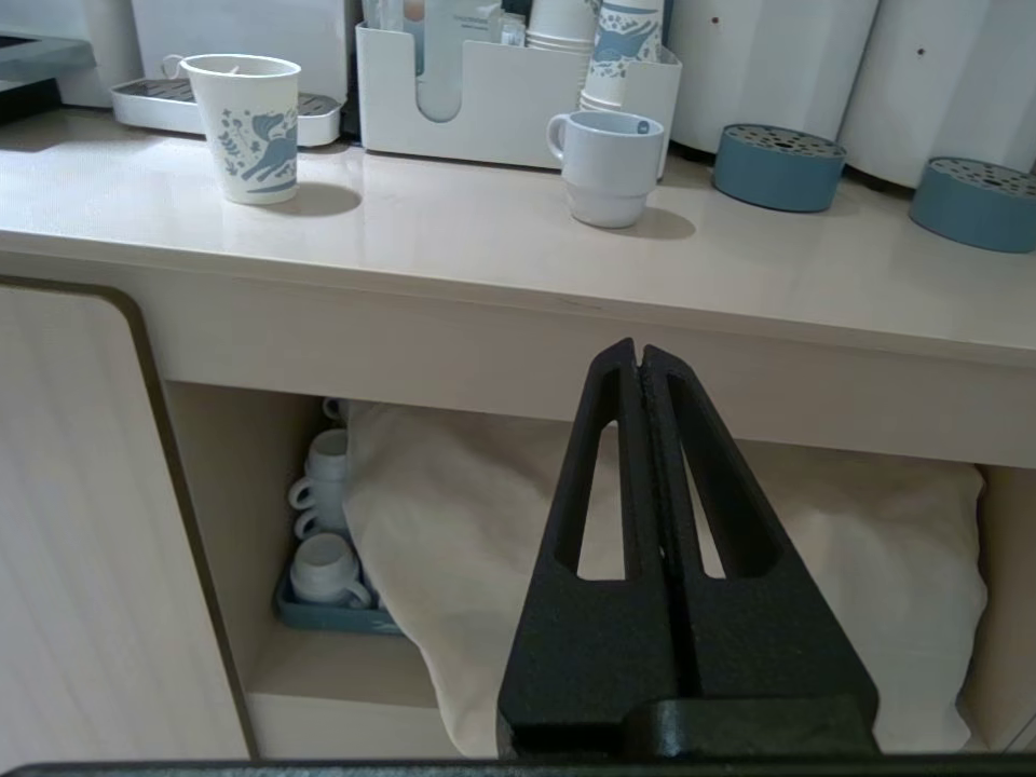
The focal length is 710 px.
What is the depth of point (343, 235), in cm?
48.2
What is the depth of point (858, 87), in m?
0.730
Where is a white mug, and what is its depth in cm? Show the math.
Position in the image: (325, 568)
Endpoints: (328, 603), (337, 536)
Size in pixels = √((337 - 328)² + (603 - 536)²) = 68 px
Physical size ≈ 7.3 cm
Distance from the camera = focal length · physical size / size in pixels = 710 · 7.3 / 68 = 76.2 cm
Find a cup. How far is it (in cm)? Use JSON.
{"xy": [244, 84], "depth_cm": 45.6}
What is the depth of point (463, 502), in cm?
73.8
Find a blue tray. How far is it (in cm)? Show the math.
Position in the image: (301, 616)
Endpoints: (276, 594), (377, 634)
Size in pixels = √((377 - 276)² + (634 - 594)²) = 109 px
Physical size ≈ 11.9 cm
Distance from the camera = focal length · physical size / size in pixels = 710 · 11.9 / 109 = 77.5 cm
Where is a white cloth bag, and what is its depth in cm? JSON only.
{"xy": [454, 471], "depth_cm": 74.9}
